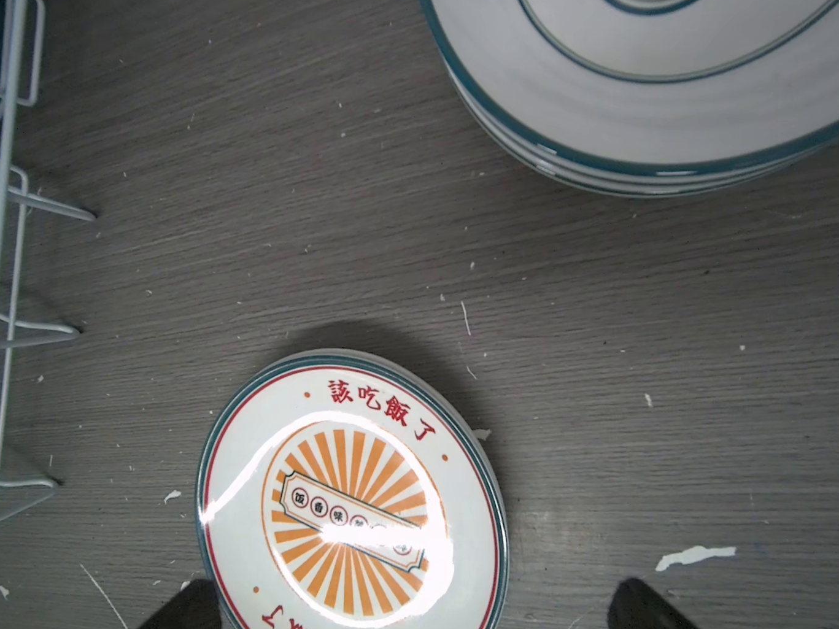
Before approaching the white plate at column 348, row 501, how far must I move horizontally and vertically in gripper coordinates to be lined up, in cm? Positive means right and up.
[-4.1, -7.1]
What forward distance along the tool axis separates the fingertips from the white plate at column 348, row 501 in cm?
10.2
